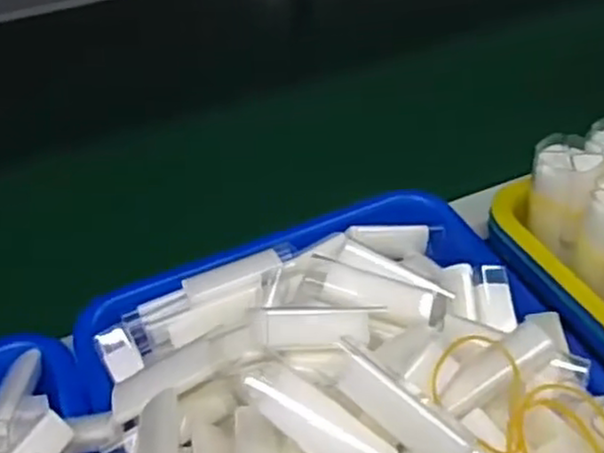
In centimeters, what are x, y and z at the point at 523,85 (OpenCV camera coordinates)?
(24.1, -15.5, 76.3)

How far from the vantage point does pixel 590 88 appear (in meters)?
0.734

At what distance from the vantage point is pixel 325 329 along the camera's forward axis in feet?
1.042

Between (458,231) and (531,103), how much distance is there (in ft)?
1.214

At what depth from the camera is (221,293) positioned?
0.382 m

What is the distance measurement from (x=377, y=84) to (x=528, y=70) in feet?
0.535

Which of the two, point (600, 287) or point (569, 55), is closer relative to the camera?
point (600, 287)

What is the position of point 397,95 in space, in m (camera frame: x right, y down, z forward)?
(0.109, -0.151, 0.796)

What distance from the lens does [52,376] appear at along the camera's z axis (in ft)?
1.237

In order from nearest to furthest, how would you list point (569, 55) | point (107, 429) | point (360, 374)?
point (360, 374) → point (107, 429) → point (569, 55)

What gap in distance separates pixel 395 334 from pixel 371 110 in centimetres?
49.5

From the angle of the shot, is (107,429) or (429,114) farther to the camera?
(429,114)

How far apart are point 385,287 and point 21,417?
190 mm

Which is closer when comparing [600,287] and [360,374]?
[360,374]

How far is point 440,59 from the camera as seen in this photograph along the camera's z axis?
0.786 meters

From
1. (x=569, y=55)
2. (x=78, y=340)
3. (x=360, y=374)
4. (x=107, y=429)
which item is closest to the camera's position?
(x=360, y=374)

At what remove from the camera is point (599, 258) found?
40.3cm

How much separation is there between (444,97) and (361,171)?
0.412 ft

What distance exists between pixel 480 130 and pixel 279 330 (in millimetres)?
537

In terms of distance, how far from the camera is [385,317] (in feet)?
1.148

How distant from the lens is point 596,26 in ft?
2.366

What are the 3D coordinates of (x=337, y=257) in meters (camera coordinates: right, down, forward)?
(0.018, 0.015, 0.369)

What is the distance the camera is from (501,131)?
77.4 cm
